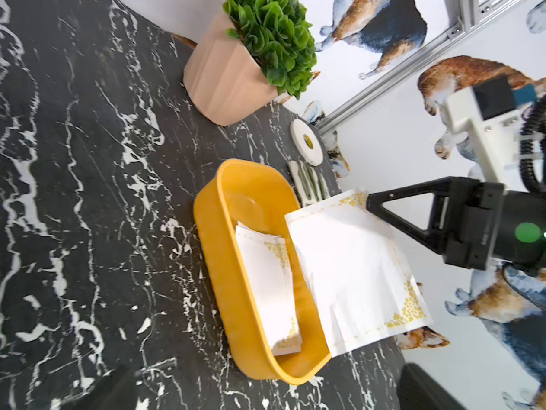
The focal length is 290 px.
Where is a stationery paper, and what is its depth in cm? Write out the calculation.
Pixel: (360, 279)
Edge pixels: (308, 286), (402, 252)
Size in pixels = sqrt((402 - 308)^2 + (286 - 252)^2) = 100 px
Physical size ≈ 9.7 cm
Depth = focal length * physical size / size in pixels = 290 * 9.7 / 100 = 28.1 cm
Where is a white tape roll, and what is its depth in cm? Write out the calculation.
Pixel: (305, 139)
Edge pixels: (292, 121), (320, 163)
Size in pixels = sqrt((320 - 292)^2 + (163 - 121)^2) = 50 px
Physical size ≈ 11.8 cm
Depth = focal length * physical size / size in pixels = 290 * 11.8 / 50 = 68.4 cm
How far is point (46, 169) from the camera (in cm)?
24.4
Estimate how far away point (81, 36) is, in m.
0.326
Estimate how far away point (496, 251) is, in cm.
23.0
